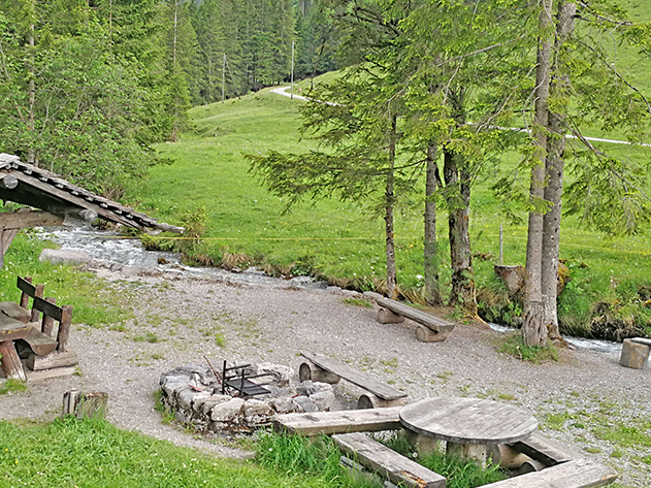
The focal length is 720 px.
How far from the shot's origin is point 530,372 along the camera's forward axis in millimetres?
13625

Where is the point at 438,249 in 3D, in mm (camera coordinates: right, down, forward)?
(3465, 163, 22637)

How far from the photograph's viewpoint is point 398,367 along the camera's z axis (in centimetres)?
1366

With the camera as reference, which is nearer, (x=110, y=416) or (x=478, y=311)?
(x=110, y=416)

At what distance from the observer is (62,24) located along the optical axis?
2521 centimetres

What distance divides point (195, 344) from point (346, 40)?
7.80m

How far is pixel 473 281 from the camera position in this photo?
17.8m

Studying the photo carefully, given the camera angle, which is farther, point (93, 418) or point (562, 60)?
point (562, 60)

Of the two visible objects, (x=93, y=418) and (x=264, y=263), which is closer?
(x=93, y=418)

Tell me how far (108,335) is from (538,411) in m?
8.02

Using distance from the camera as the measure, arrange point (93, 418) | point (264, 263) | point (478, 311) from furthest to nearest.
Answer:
point (264, 263) > point (478, 311) > point (93, 418)

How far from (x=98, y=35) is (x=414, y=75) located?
13.4 metres

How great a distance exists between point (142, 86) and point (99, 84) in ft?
22.9

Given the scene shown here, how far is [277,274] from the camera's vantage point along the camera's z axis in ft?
71.8

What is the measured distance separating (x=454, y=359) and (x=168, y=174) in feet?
84.4

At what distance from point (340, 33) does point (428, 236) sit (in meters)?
5.18

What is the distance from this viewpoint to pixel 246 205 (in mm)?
29939

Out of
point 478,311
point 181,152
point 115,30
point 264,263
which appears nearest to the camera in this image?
point 478,311

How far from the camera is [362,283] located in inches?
803

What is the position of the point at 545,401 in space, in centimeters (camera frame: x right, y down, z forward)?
(358, 259, 1214)

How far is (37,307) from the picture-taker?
1144 centimetres

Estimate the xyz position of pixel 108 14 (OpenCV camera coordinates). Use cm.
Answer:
(-990, -1046, 3243)

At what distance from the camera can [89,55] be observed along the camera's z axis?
74.0 ft
